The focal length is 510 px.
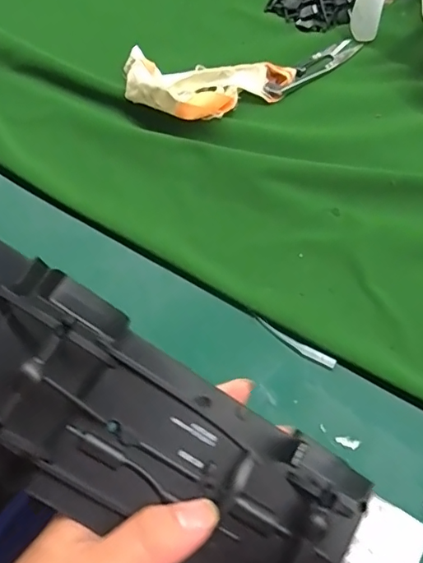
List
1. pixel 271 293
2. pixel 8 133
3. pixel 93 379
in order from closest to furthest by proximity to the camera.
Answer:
pixel 93 379 → pixel 271 293 → pixel 8 133

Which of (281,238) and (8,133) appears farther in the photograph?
(8,133)

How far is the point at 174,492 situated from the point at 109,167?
0.255m

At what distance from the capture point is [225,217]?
1.197 feet

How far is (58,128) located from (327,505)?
32.8 cm

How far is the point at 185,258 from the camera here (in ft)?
1.169

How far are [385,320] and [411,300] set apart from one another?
23 mm

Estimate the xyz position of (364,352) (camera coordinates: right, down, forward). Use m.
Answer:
(0.096, 0.044, 0.322)

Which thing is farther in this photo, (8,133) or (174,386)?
(8,133)

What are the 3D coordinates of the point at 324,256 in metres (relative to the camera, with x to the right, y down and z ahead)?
(0.078, -0.018, 0.351)

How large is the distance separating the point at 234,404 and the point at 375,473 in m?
0.127

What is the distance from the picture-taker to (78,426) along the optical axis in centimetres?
19.7

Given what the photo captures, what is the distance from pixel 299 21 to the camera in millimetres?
451

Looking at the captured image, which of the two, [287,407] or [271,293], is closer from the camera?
[287,407]

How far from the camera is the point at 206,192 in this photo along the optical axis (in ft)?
1.219

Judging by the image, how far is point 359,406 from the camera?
31.0 centimetres

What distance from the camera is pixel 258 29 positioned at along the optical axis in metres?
0.463

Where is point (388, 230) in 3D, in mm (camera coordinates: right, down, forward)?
(124, -36, 355)

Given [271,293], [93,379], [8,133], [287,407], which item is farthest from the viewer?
[8,133]

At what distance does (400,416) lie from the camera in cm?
30.6

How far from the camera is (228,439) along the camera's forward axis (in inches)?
8.30

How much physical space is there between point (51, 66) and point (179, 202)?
177 mm

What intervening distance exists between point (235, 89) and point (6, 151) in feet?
0.619
